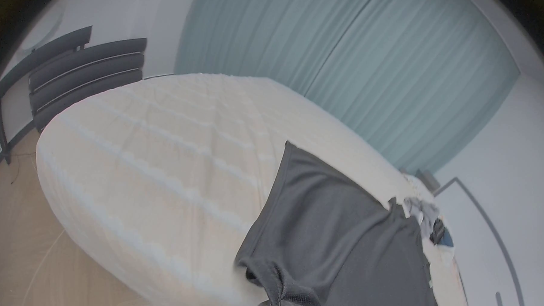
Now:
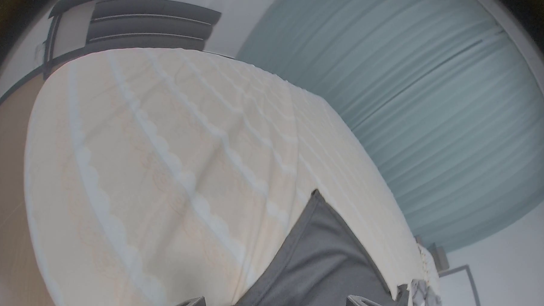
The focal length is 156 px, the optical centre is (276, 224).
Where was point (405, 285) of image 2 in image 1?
[394, 198]
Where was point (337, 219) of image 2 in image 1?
[310, 156]
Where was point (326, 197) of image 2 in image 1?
[297, 145]
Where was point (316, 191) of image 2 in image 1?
[287, 141]
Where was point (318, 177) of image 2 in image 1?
[286, 134]
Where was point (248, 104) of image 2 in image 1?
[214, 102]
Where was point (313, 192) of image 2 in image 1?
[285, 143]
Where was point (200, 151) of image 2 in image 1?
[203, 136]
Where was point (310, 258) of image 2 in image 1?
[299, 178]
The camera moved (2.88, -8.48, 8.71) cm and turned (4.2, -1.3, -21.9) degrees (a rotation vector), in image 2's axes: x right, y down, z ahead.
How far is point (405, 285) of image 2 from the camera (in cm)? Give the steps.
Same point in image 1: (394, 198)
Lens distortion: too large to triangulate
Depth by eye ≈ 40.1 cm
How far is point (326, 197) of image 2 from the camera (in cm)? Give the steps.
Same point in image 1: (297, 145)
Lens distortion: too large to triangulate
Depth by eye ≈ 29.0 cm
